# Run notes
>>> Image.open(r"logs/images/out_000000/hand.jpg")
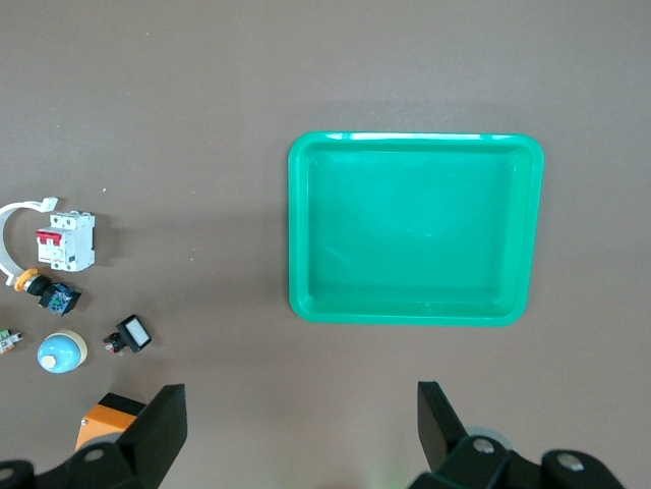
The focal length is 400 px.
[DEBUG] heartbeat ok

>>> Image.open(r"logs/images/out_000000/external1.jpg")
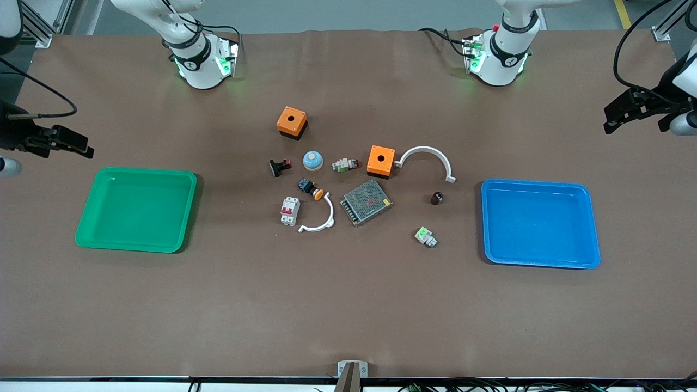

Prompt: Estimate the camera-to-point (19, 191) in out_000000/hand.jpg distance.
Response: 568 millimeters

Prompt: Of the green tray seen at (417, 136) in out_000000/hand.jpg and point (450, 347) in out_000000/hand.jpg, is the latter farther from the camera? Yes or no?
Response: yes

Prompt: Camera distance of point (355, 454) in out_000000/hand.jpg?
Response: 636 millimeters

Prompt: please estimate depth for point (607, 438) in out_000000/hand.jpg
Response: 611 millimeters

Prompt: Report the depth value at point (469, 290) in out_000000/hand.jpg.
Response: 571 millimeters

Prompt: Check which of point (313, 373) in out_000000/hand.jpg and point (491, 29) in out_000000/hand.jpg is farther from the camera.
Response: point (313, 373) in out_000000/hand.jpg

